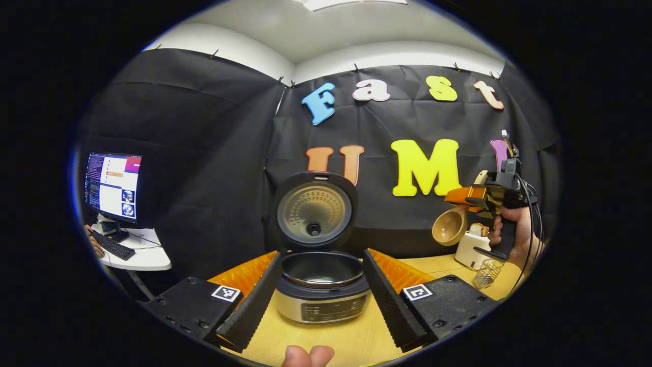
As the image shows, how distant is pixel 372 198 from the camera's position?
2.119 feet

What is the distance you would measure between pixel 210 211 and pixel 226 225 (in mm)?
111

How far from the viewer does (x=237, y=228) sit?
71.3 cm

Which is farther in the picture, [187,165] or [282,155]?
[282,155]

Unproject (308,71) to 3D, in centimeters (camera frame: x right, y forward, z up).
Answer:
(-14.3, 115.2, 120.1)

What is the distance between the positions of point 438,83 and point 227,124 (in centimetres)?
116.0

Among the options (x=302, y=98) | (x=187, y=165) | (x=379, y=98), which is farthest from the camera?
(x=302, y=98)

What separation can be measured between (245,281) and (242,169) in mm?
795

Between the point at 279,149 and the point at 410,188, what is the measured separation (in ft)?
2.278

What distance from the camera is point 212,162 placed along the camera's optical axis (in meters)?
0.643

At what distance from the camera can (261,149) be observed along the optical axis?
0.852 metres

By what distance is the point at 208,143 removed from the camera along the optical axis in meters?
0.615

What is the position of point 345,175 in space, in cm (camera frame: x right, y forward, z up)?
(9.5, 70.5, 5.5)

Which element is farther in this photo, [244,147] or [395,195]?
[244,147]

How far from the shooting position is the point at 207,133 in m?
0.602

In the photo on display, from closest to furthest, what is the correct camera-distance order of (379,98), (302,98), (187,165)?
(187,165) → (379,98) → (302,98)

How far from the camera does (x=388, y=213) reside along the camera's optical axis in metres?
0.612

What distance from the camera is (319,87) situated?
846 millimetres

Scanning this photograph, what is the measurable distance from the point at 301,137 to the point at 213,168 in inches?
19.33

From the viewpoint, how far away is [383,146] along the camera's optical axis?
660 mm

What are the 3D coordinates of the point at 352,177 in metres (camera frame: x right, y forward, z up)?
(0.124, 0.692, 0.041)

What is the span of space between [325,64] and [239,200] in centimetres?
144.1

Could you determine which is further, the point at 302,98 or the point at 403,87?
the point at 302,98
